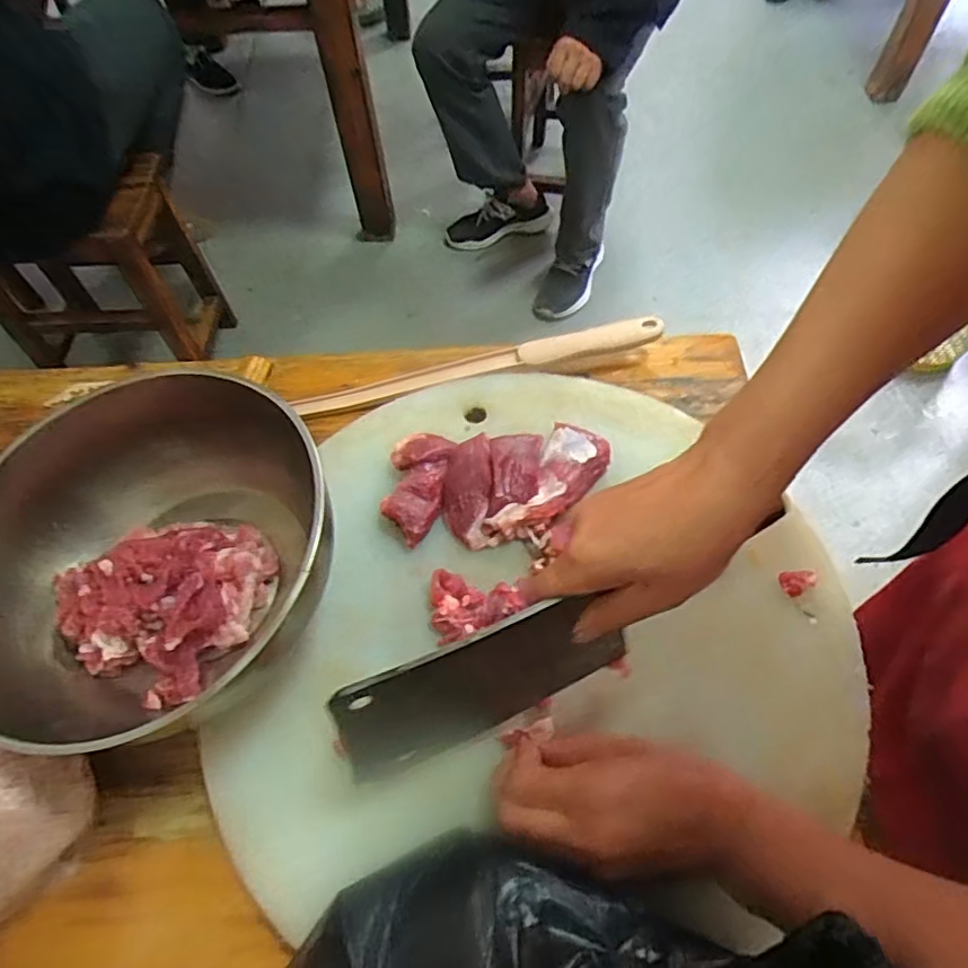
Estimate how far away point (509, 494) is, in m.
0.448
